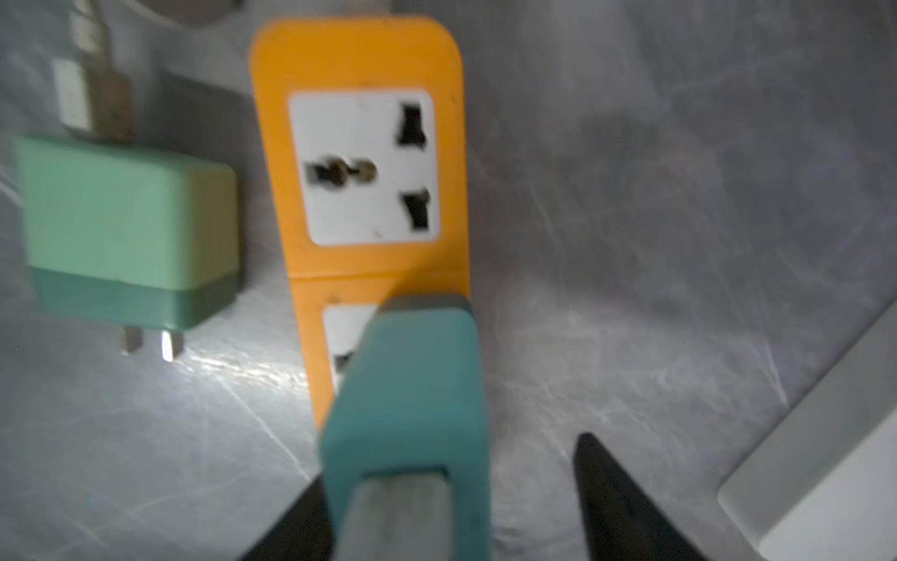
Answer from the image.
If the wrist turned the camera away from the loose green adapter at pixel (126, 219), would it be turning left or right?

right

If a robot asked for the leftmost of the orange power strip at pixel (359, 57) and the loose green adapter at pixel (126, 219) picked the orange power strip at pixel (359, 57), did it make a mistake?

yes

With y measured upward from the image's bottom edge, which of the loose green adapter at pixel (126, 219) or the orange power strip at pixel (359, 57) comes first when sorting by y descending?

the orange power strip

